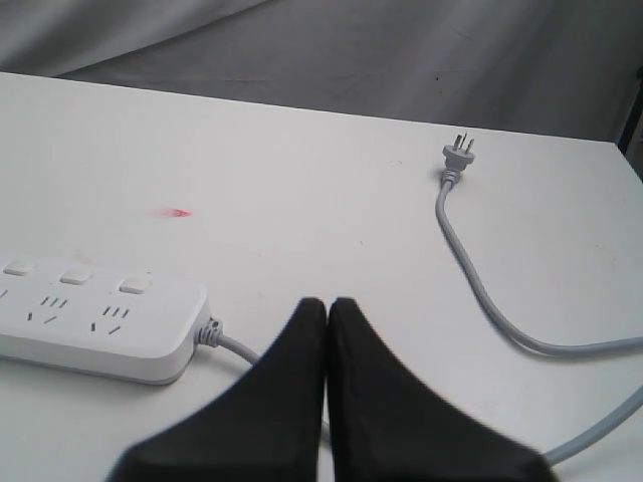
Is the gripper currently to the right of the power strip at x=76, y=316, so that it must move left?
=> Yes
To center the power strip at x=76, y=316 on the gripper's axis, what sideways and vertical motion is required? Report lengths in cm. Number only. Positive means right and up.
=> [-14.7, -8.7]
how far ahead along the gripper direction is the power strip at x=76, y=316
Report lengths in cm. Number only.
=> 16.4
